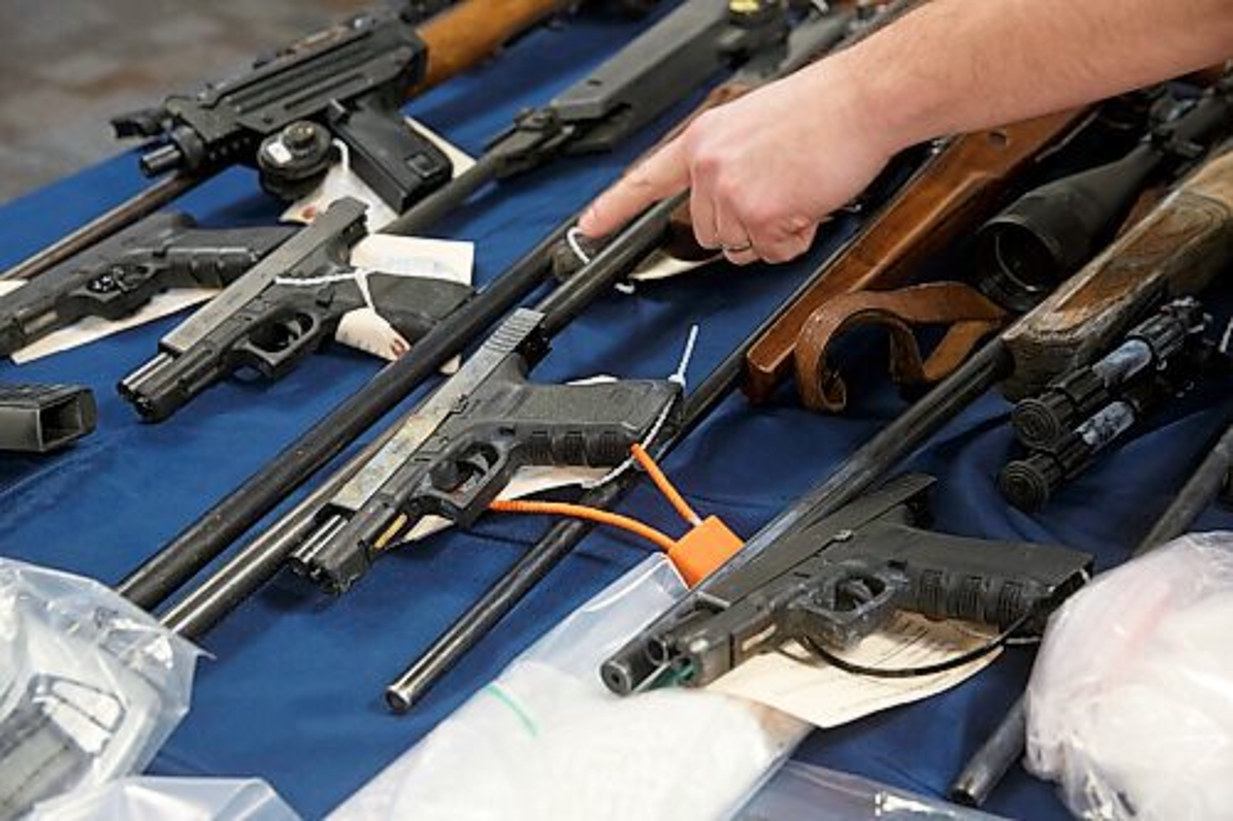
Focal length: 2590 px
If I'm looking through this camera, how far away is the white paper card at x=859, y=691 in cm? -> 122
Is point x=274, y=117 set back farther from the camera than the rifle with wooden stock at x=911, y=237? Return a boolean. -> true
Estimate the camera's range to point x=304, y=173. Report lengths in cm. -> 173
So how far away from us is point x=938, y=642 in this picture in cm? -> 124
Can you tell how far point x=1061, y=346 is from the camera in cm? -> 137
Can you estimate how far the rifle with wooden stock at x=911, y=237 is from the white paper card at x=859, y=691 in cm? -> 39
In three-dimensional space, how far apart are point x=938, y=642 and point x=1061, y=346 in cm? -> 21
